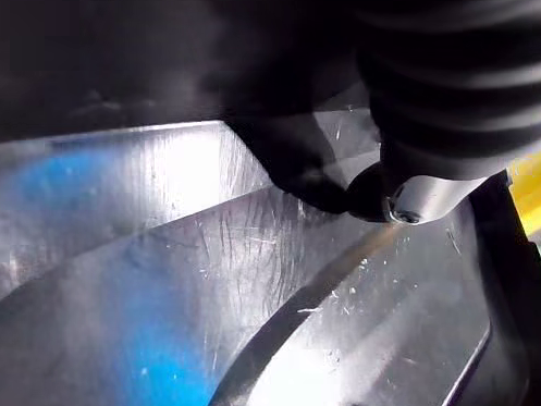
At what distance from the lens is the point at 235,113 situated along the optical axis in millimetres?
82

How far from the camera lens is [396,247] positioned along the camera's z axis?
121 millimetres

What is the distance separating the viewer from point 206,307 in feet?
0.249

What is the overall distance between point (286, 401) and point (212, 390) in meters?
0.021

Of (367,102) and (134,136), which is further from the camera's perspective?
(367,102)

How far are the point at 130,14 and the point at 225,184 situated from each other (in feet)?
0.132

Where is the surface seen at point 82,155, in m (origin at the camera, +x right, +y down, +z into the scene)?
(-0.038, -0.010, 0.066)

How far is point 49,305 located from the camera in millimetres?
60

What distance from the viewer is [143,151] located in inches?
2.82

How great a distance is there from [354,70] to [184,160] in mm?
49

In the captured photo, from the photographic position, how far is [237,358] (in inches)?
3.09

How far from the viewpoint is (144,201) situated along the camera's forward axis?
71 millimetres

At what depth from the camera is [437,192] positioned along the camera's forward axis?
0.221ft

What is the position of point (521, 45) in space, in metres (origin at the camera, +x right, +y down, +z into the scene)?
(0.031, -0.019, 0.041)

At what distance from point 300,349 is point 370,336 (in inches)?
1.15

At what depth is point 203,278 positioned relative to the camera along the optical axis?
7.6cm

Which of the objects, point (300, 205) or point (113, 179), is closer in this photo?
point (113, 179)

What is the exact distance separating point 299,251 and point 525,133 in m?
0.058

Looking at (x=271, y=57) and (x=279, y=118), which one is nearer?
(x=271, y=57)

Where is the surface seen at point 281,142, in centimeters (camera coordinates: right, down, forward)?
(0.3, -1.7, 9.2)

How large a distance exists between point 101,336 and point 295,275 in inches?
1.93
